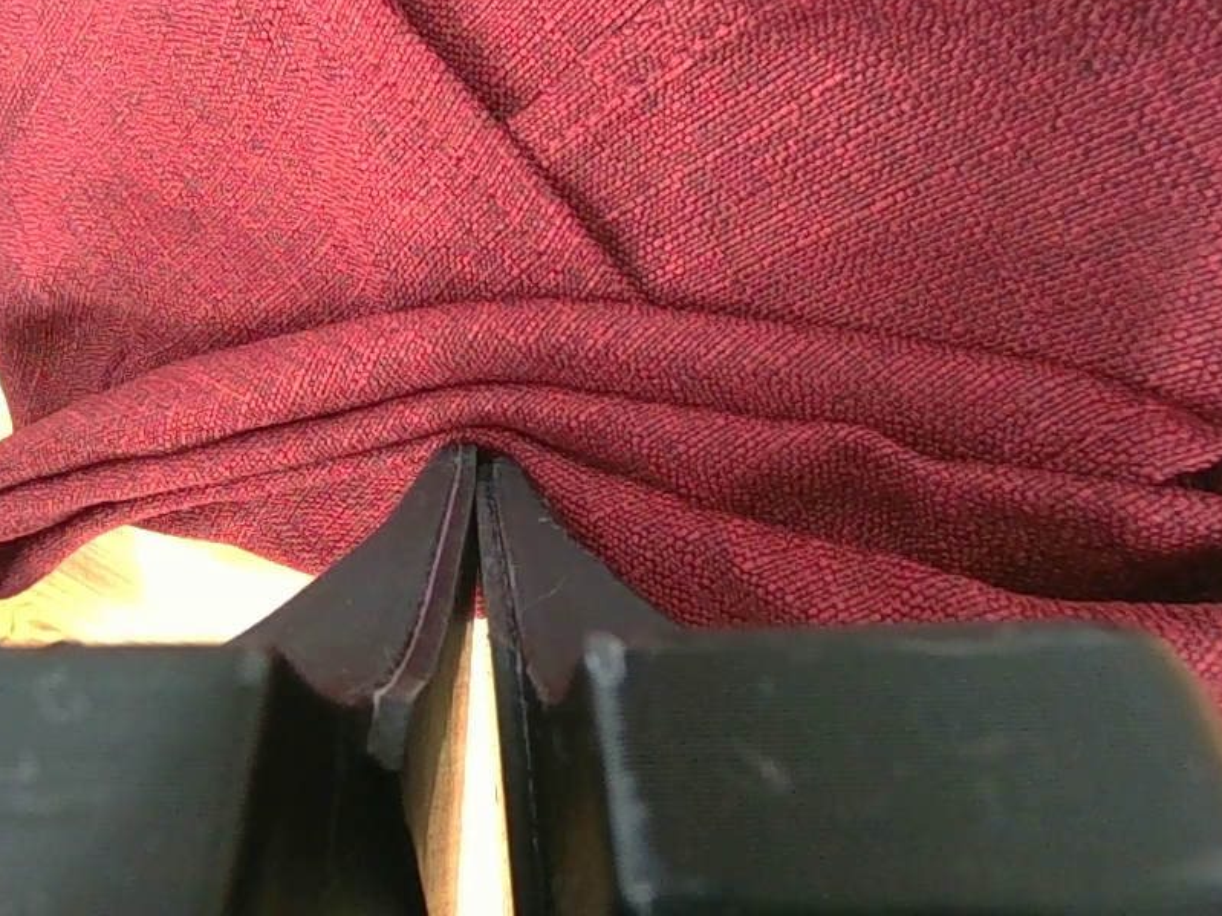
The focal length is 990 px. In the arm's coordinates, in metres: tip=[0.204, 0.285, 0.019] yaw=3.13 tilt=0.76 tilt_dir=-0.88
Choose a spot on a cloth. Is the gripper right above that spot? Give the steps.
Cloth: pixel (831, 172)
Going straight down, the gripper lands at: (507, 461)
Error right in the picture ≈ 0.045 m
Error up in the picture ≈ 0.048 m
Picture right, in the arm's axes = (cos(yaw), sin(yaw)) = (cos(3.13), sin(3.13)) = (-1.000, 0.012)
Picture up, in the arm's axes = (-sin(yaw), cos(yaw)) = (-0.012, -1.000)
Move = error right * picture right + error up * picture up = 0.045 * (-1.000, 0.012) + 0.048 * (-0.012, -1.000) = (-0.046, -0.047) m
Target = tip + move = (0.204, 0.285) + (-0.046, -0.047) = (0.158, 0.238) m
Length of the move = sqrt((-0.046)^2 + (-0.047)^2) = 0.066 m
Lined up (within 0.02 m)? 0.066 >= 0.02, so no
